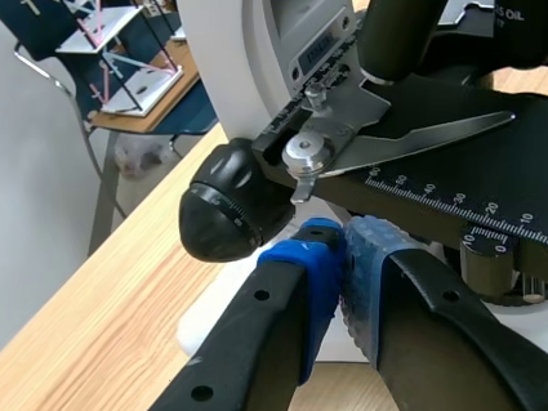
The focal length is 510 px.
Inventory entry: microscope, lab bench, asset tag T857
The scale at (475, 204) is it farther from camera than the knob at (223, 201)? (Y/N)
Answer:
N
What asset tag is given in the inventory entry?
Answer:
T857
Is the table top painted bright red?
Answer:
No, the table top is light-coloured wood.
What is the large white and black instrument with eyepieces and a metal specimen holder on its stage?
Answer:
A microscope
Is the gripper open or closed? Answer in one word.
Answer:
Closed
